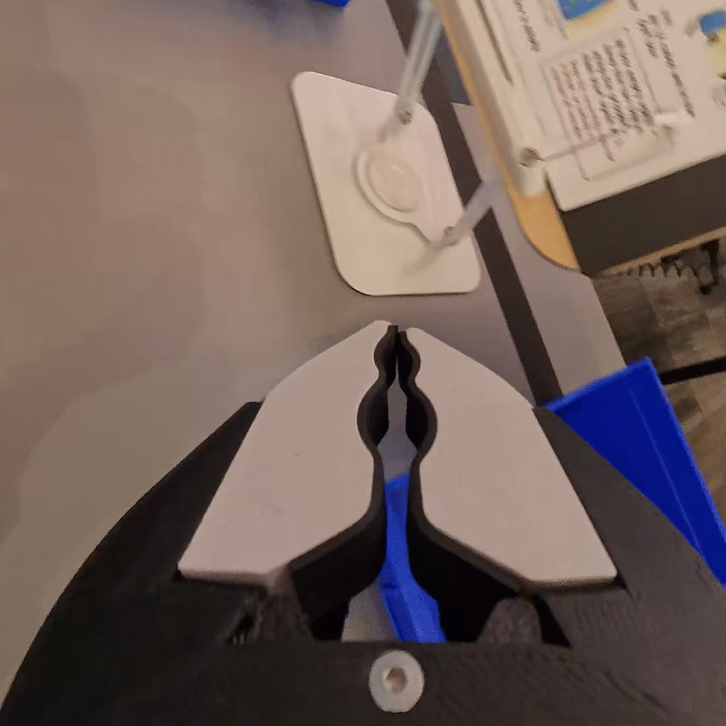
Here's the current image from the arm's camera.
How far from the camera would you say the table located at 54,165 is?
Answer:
31.1 centimetres.
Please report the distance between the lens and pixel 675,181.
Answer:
25.6 centimetres.
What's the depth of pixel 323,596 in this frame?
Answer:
7.2 centimetres.
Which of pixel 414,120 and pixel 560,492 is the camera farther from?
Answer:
Pixel 414,120.
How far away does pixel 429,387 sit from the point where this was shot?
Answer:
10.1 centimetres.
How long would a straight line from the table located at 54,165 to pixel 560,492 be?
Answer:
36.1 centimetres.
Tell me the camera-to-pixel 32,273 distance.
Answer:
28.8 centimetres.
